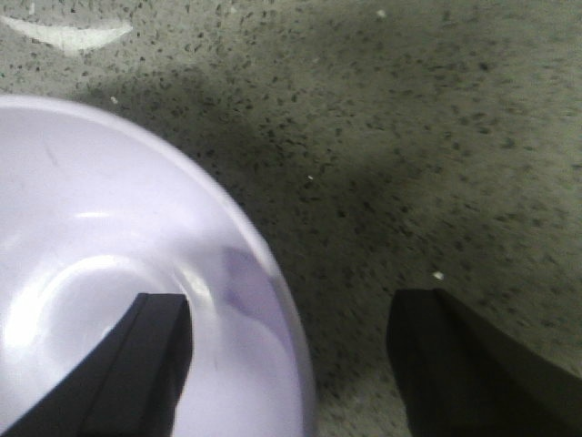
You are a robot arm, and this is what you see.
Range to the spot at (257, 44), in m?
0.149
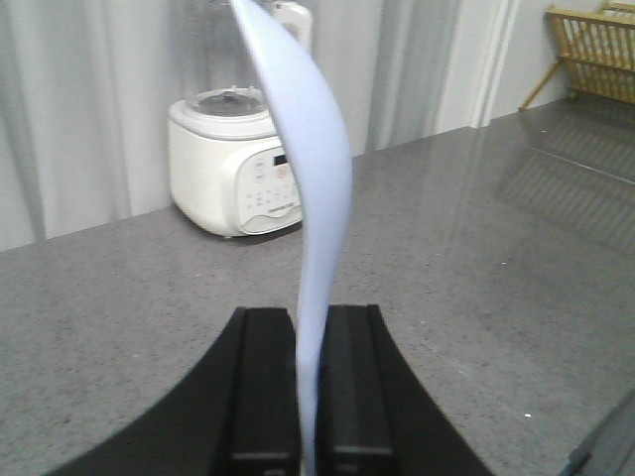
Range to the spot at (398, 155), in m?
1.067
